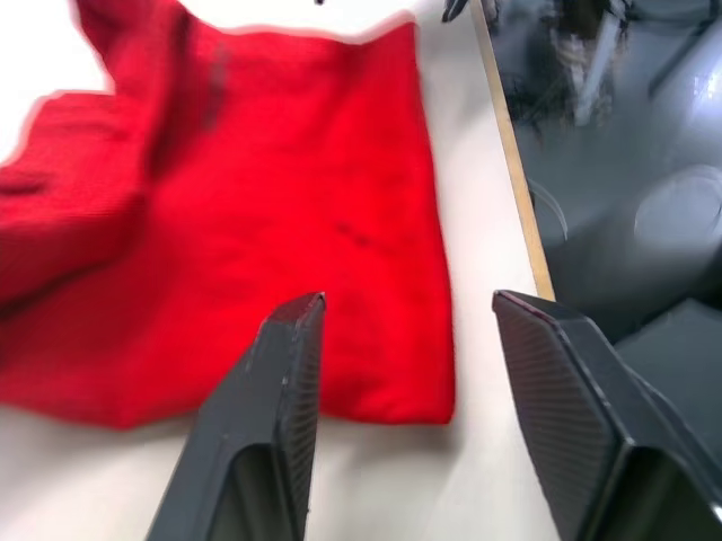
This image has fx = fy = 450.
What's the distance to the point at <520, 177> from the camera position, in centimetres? 19.3 cm
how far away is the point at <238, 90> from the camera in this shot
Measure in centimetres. 24.8 cm
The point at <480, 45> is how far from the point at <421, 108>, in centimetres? 7.1 cm
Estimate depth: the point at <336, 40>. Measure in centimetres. 28.2 cm
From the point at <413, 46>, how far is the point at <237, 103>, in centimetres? 11.1 cm
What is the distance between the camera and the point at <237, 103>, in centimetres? 24.3 cm
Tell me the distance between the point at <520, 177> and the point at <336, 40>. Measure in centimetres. 16.2 cm
